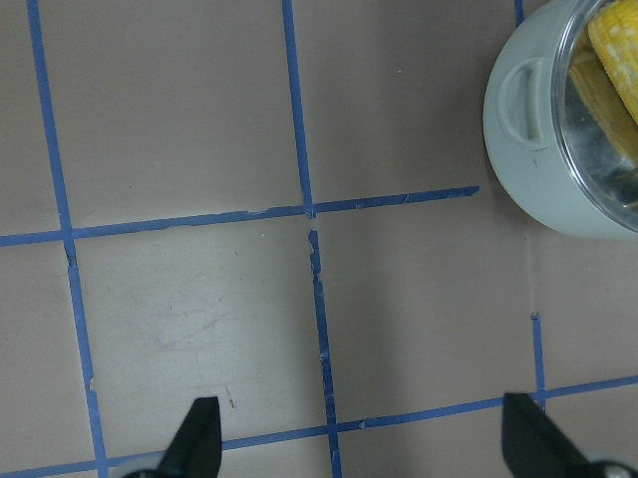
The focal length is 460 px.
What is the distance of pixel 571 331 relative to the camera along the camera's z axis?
52.2cm

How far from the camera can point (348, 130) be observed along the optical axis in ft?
1.567

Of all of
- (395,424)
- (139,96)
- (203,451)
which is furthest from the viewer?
(395,424)

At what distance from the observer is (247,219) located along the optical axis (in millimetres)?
473

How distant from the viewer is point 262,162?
1.544 feet

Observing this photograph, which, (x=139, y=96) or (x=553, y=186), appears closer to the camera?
(x=553, y=186)

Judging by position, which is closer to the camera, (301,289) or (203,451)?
(203,451)

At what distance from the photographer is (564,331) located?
1.710ft

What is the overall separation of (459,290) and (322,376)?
0.576 feet

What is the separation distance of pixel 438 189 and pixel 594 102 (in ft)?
0.573

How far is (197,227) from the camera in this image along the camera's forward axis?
0.468 meters

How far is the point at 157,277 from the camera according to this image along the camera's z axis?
0.468 m

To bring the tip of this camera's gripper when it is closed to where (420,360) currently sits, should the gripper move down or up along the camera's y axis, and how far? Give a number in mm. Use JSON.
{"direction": "down", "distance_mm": 76}

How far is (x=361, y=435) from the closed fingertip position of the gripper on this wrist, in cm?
38.0

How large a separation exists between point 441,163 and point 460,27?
0.468ft

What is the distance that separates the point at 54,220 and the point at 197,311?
0.166 meters

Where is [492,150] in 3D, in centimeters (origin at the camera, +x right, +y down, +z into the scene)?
(16.8, -8.7, 45.8)

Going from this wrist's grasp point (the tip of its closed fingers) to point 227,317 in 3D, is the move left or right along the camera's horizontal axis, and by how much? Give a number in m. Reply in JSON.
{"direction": "left", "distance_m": 0.111}

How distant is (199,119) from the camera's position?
0.461 metres

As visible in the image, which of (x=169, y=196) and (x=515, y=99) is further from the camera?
(x=169, y=196)

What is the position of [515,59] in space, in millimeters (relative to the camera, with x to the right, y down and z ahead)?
(174, -162, 417)

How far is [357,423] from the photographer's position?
1.651 ft

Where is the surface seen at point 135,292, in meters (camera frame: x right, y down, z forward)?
(-0.191, 0.055, 0.467)

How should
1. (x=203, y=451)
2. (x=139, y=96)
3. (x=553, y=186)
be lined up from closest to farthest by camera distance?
(x=203, y=451) → (x=553, y=186) → (x=139, y=96)

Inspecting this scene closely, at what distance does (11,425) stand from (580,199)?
57.9 centimetres

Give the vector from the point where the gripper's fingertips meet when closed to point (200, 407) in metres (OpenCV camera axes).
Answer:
(-0.048, -0.008, -0.024)

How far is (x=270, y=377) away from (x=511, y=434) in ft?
1.243
